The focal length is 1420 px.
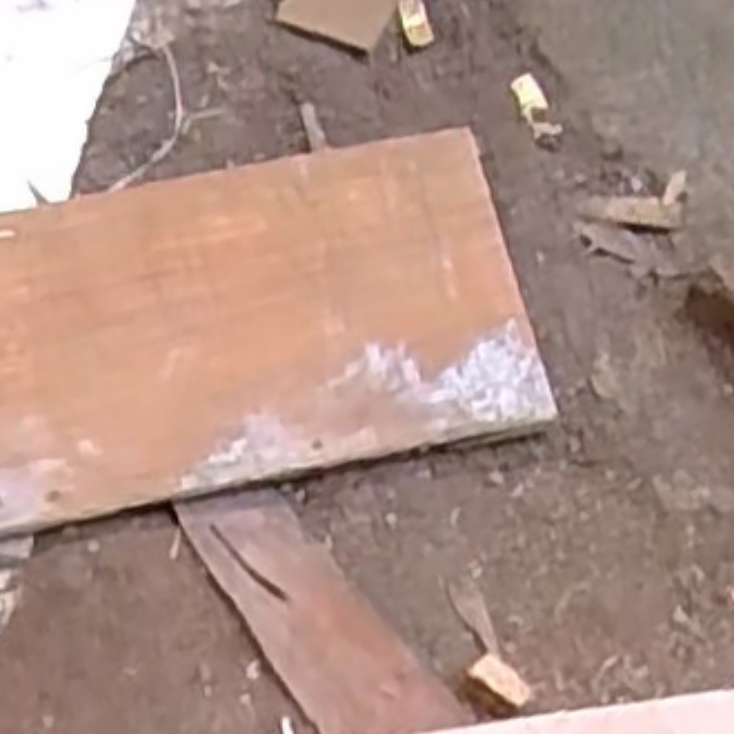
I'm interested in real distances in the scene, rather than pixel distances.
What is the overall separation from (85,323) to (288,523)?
5.35 inches

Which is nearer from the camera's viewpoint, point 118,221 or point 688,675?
point 688,675

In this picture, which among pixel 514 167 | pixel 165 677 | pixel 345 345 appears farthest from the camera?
pixel 514 167

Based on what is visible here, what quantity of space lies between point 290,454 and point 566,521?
124mm

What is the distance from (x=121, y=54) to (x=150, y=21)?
33 millimetres

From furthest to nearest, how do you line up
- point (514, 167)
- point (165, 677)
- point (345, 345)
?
point (514, 167) → point (345, 345) → point (165, 677)

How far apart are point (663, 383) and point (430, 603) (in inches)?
5.95

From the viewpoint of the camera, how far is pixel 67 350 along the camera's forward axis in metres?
0.654

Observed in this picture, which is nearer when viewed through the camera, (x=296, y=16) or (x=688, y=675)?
(x=688, y=675)

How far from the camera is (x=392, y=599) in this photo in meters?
0.610

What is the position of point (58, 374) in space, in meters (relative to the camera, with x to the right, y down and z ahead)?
(-0.142, 0.004, 0.650)

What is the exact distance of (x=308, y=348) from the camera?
0.655 meters

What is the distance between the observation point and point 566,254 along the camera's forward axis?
703mm

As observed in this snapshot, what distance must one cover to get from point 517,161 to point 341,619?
26.6 cm

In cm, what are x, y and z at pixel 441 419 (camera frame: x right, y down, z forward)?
(3.3, 2.3, 64.1)

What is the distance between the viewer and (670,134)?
0.732m

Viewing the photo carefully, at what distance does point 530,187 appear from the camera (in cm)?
72.4

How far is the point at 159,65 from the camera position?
0.762 metres

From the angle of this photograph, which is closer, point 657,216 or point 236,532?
point 236,532

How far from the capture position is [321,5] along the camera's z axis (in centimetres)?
78.0

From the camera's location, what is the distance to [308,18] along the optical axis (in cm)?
77.6

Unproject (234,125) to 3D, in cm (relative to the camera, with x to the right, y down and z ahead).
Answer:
(-7.0, -12.8, 74.6)

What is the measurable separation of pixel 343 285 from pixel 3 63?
0.249m
